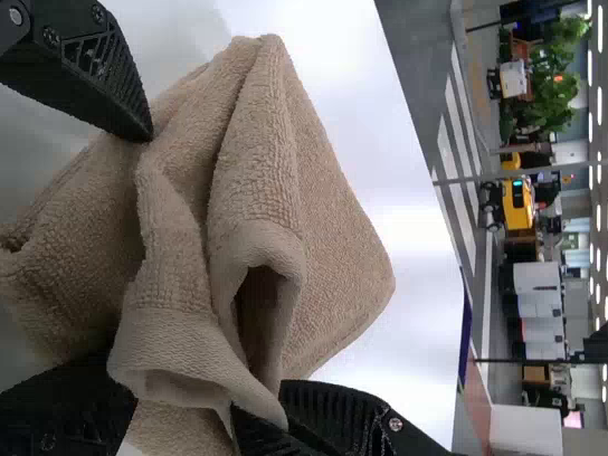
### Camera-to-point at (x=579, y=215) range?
8.26 m

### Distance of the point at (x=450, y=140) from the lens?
5.14 m

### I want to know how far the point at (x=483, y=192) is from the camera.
7.03 m

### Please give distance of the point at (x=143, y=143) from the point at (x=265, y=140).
0.05 m

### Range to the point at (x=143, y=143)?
0.18 m

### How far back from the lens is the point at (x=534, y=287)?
7.92 m

